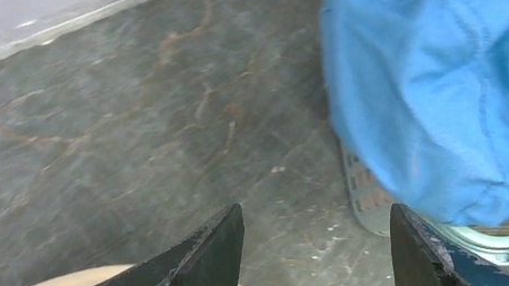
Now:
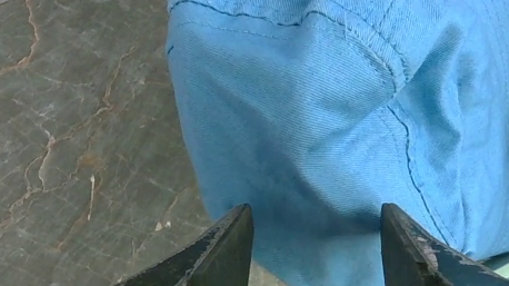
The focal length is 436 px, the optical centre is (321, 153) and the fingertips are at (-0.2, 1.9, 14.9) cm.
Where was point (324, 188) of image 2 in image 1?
[417, 111]
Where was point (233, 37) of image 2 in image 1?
[371, 4]
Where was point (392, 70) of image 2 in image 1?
[475, 34]
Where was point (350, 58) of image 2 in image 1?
[447, 21]
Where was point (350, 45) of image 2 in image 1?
[449, 13]
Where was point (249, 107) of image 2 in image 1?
[375, 48]
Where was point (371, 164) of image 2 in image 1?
[454, 105]
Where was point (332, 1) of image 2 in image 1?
out of view
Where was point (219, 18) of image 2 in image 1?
out of view
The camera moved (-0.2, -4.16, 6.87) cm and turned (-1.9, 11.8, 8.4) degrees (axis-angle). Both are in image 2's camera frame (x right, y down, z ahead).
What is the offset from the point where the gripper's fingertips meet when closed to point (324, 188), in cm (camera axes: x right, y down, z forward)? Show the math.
Match in image 1: (417, 111)
Lens distortion: small
Without the rotation = (417, 111) rotated by (1.9, -11.8, -8.4) degrees = (318, 91)
Parallax in y = 91 - 188 = -97 px
Pixels from centre = 91 - 153 = -62 px
Depth = (focal length × move down - pixels from centre × move ahead) / parallax = (436 × (-4.16) - (-62) × 6.87) / (-97) = (-1813.76 - (-425.94)) / (-97) = -1387.82 / (-97) = 14.3 cm
Right of the camera = (x - centre x) × depth / focal length = (324 - 321) × 14.3 / 436 = 0.1 cm
Down from the camera = (y - centre y) × depth / focal length = (188 - 153) × 14.3 / 436 = 1.1 cm
Offset = (right, down, depth) - fingertips = (0.1, 1.1, 14.3) - (-0.2, 1.9, 14.9) = (0.3, -0.8, -0.6) cm
Between the fingers? maybe
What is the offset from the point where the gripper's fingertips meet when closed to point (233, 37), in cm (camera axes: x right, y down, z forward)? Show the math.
Match in image 1: (371, 4)
Lens distortion: small
Without the rotation = (371, 4) rotated by (1.9, -11.8, -8.4) degrees = (257, -12)
Parallax in y = -12 - 37 = -49 px
Pixels from centre = -12 - 153 = -165 px
Depth = (focal length × move down - pixels from centre × move ahead) / parallax = (436 × (-4.16) - (-165) × 6.87) / (-49) = (-1813.76 - (-1133.55)) / (-49) = -680.21 / (-49) = 13.9 cm
Right of the camera = (x - centre x) × depth / focal length = (233 - 321) × 13.9 / 436 = -2.8 cm
Down from the camera = (y - centre y) × depth / focal length = (37 - 153) × 13.9 / 436 = -3.7 cm
Offset = (right, down, depth) - fingertips = (-2.8, -3.7, 13.9) - (-0.2, 1.9, 14.9) = (-2.6, -5.6, -1.0) cm
Between the fingers? no
